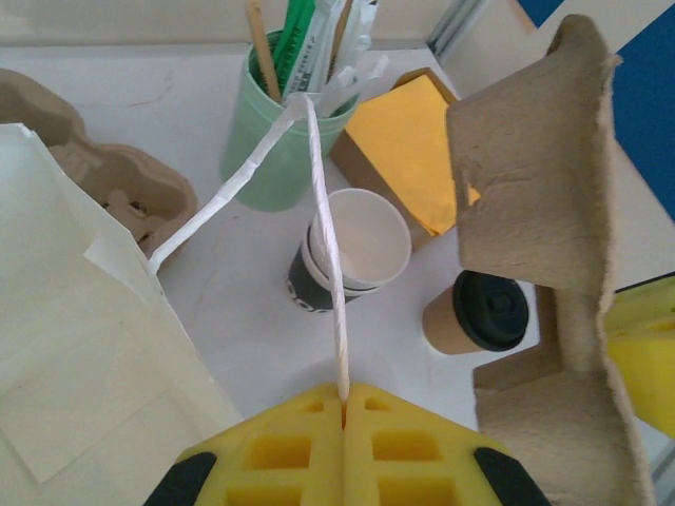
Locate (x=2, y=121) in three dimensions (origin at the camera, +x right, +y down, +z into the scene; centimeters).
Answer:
(-28.8, -11.2, 35.2)

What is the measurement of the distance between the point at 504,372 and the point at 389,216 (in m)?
0.210

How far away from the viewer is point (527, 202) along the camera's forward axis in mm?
134

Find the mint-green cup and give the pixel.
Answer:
(280,143)

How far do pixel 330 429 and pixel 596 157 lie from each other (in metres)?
0.104

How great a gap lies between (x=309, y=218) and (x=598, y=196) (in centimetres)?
38.7

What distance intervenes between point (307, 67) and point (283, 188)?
4.71 inches

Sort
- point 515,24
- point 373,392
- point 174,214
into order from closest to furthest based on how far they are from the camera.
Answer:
point 373,392 < point 174,214 < point 515,24

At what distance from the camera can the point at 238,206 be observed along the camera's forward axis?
45.9 cm

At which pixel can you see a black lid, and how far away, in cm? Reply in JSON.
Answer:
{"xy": [480, 314], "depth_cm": 39.0}

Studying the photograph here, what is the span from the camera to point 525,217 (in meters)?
0.135

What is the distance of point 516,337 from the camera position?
0.397 m

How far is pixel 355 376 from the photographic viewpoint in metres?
0.429

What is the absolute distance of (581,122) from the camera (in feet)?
0.392

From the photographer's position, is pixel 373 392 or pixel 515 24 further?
pixel 515 24

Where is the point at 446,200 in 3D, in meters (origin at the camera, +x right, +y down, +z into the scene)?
(0.139, -0.066, 0.531)

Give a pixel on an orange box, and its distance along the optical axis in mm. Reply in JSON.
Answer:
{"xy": [406, 132], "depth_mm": 553}

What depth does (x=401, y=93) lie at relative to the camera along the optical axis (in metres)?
0.572

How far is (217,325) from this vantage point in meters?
0.398

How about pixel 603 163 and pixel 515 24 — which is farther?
pixel 515 24
